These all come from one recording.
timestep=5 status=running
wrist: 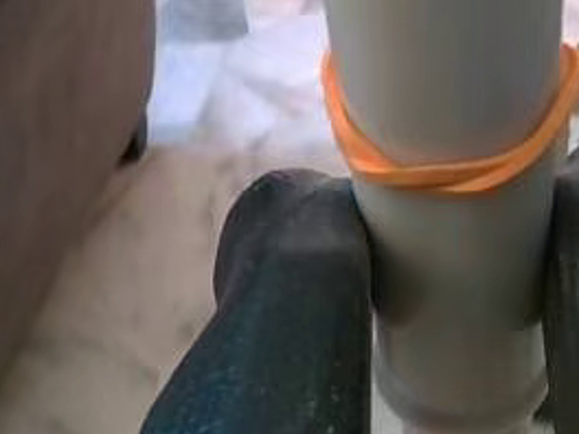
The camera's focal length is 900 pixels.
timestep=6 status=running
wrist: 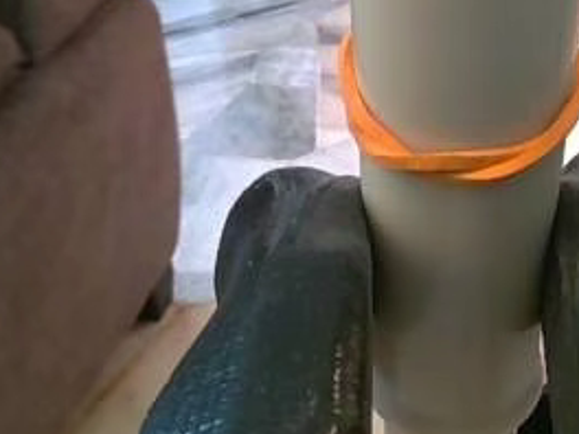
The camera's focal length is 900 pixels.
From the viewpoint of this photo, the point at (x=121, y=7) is 981 mm away.
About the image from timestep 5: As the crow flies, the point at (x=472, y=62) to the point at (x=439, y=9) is 5 mm.
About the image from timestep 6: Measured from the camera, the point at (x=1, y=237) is 827 mm away.
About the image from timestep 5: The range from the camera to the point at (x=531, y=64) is 69 mm.
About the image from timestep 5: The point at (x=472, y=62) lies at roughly 68 mm from the camera.
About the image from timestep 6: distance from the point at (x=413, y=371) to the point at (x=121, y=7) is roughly 933 mm
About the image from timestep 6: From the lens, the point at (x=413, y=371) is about 102 mm away.
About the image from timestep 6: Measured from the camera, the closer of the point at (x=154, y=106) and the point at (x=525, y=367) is the point at (x=525, y=367).
